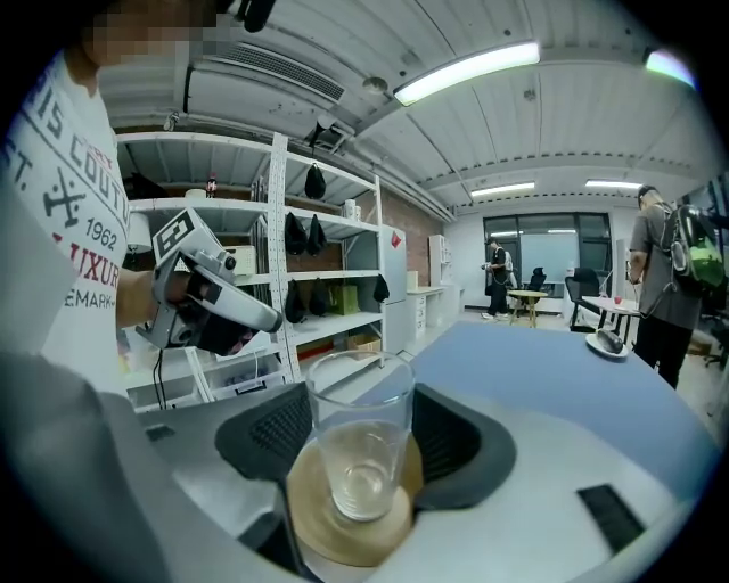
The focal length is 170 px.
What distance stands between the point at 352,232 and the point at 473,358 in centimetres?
159.2

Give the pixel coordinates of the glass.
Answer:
[361,438]

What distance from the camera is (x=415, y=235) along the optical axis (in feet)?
11.053

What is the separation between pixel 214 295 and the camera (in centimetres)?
13.9

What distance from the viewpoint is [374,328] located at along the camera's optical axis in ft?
5.978

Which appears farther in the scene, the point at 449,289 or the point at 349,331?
the point at 449,289

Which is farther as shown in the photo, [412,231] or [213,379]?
[412,231]

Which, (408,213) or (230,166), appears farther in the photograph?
(408,213)

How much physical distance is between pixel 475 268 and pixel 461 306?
45.02 inches

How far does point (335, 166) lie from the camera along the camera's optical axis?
1.963 metres

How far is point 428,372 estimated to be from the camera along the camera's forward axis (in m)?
0.325

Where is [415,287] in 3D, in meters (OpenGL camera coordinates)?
(0.877, 0.136, -2.913)

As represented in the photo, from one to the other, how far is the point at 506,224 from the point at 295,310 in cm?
542.2

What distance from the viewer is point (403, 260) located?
2018 millimetres

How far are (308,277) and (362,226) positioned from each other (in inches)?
27.00

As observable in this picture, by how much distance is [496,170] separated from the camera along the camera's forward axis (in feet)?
6.799

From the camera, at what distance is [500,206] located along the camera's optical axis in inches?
140.30

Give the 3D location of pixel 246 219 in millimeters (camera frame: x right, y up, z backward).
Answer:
(-789, 510, -959)
